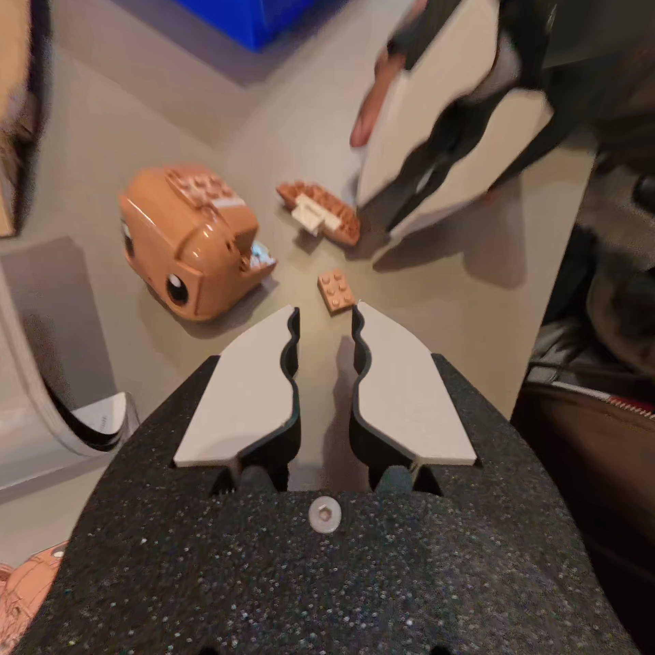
depth from camera for the spot at pixel <149, 335>
Measure in cm. Return JSON.
Answer: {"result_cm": 16.5}
What is the depth value of the spot at pixel <155, 228> in cm? Return JSON.
Answer: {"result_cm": 11.7}
Tell me the distance from the viewpoint to the spot at pixel <327, 29>. Measure in cm. Return JSON.
Answer: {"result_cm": 23.2}
Let me check the distance from the spot at pixel <141, 443> to the spot at pixel <327, 29>. Measure in cm. Return JSON.
Answer: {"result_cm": 32.8}
Roughly how far is the spot at pixel <304, 287> from the spot at pixel <155, 228> in the actual scene in cm? Return JSON.
Answer: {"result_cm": 8.8}
Not the pixel distance, the real one: how far is the spot at pixel <15, 632> from the spot at pixel <149, 335> in cm? Return JSON.
Answer: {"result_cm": 14.5}
Please report the distance between the lens and the spot at pixel <15, 632>. Measure in cm. Return JSON.
Answer: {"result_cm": 12.6}
Let me know the depth of the spot at pixel <304, 287>. Measure in cm. Return JSON.
Answer: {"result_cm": 18.1}
